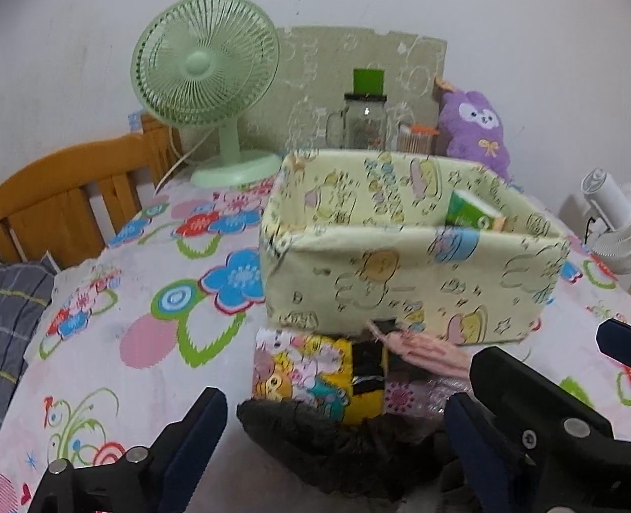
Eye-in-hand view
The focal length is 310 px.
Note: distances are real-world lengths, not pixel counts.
**Point (x=427, y=314) from point (x=287, y=414), distance?**
4.2 inches

**Point (x=421, y=137) from point (x=566, y=383), distance?**
19.2 inches

**Point (x=368, y=294) from point (x=377, y=220), distance?**
5.7 inches

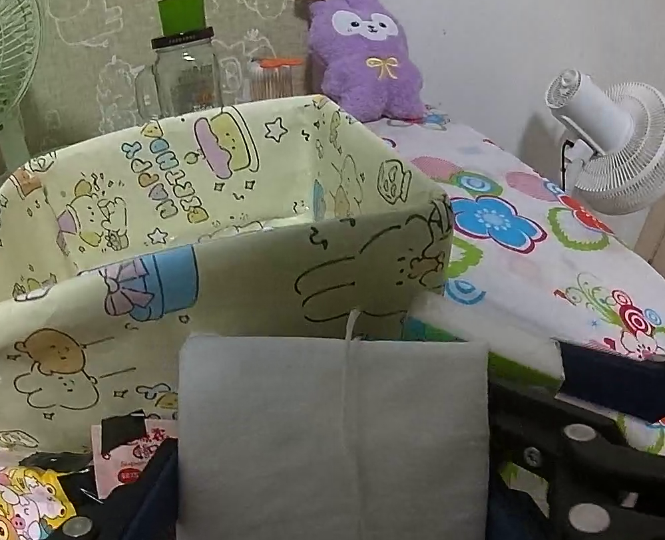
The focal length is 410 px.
**Point (x=387, y=252) from point (x=344, y=354), distance?**
1.6 inches

**Point (x=365, y=153) from point (x=113, y=236), distance?**
6.4 inches

**Point (x=422, y=12) from point (x=567, y=121), distance?**
11.9 inches

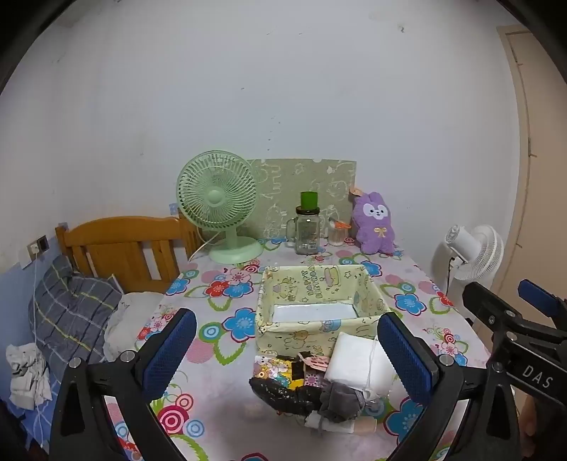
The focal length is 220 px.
**Point (x=236, y=311) from point (x=127, y=175), distance?**
27.9 inches

**Point (x=172, y=187) from point (x=169, y=116), distance?**
10.5 inches

**Point (x=366, y=281) from point (x=142, y=128), distance?**
34.3 inches

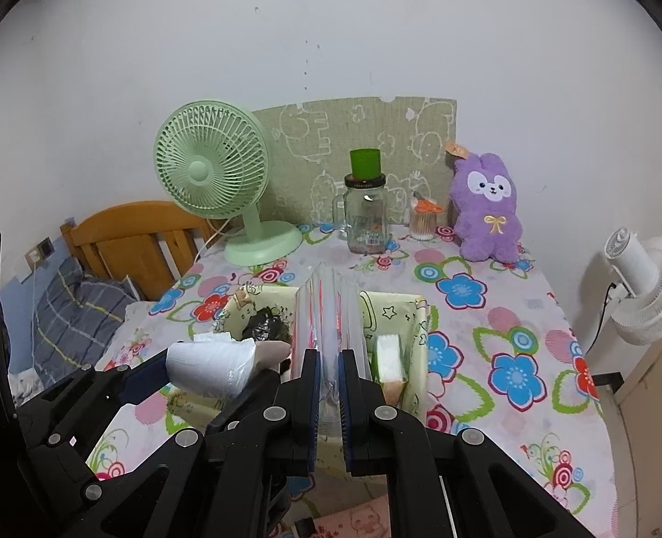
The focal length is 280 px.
**Point (x=191, y=319) from point (x=550, y=155), distance?**
30.6 inches

**Point (x=86, y=281) from point (x=266, y=309), distance?**
42.9 inches

**Point (x=208, y=442) from point (x=446, y=348), distance?**
12.1 inches

